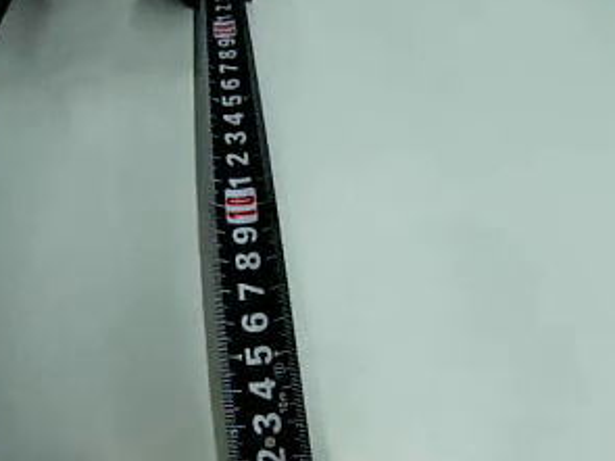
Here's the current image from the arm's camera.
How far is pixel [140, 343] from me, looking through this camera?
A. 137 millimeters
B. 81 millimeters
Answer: A. 137 millimeters
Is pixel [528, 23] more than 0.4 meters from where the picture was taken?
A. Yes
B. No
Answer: B. No
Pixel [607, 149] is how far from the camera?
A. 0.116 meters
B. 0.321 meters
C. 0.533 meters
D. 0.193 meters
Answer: D. 0.193 meters
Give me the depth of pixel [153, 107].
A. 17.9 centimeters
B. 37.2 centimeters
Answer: A. 17.9 centimeters
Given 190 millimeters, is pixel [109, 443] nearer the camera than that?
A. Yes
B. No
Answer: A. Yes
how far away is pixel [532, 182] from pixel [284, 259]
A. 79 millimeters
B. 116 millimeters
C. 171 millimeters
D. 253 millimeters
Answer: B. 116 millimeters
